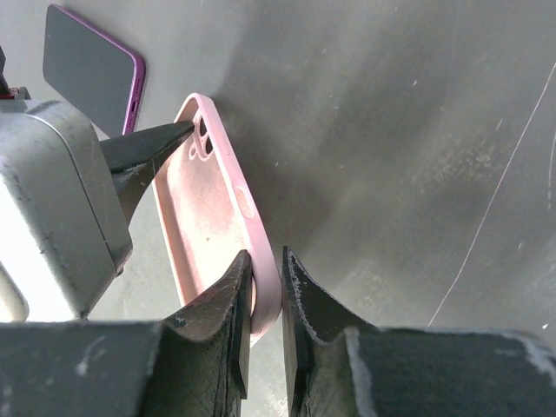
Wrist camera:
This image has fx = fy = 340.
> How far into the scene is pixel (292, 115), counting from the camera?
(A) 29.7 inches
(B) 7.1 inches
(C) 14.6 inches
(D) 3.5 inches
B
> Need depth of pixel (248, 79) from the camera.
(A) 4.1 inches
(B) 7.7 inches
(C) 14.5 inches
B
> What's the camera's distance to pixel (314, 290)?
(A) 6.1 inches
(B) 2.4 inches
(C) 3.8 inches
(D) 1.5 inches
C
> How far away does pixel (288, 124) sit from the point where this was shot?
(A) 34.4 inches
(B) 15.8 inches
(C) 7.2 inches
C
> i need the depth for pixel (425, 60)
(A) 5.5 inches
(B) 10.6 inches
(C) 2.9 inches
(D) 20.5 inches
A
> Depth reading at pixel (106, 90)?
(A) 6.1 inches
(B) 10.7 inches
B
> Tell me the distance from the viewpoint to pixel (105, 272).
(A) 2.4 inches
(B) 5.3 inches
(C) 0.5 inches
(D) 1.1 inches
B
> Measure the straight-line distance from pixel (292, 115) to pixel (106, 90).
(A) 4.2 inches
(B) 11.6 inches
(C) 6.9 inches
C
